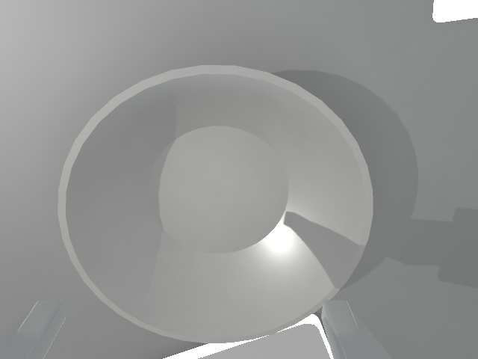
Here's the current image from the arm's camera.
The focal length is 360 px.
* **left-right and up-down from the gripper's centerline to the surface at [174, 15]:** Left by 0.5 inches, up by 3.0 inches
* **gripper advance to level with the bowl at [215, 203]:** 3.3 inches
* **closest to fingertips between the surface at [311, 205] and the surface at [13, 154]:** The surface at [311, 205]
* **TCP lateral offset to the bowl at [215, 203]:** Right by 0.1 inches
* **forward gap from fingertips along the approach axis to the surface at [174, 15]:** 3.5 inches
